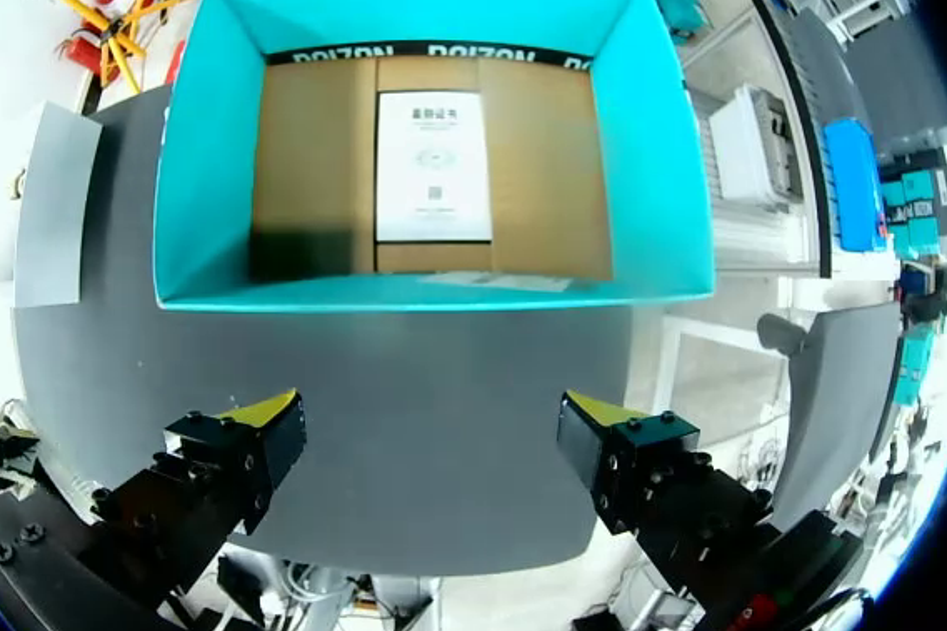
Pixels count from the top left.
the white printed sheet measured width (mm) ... 115
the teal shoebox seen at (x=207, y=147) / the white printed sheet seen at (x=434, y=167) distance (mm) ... 223
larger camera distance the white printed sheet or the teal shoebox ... white printed sheet
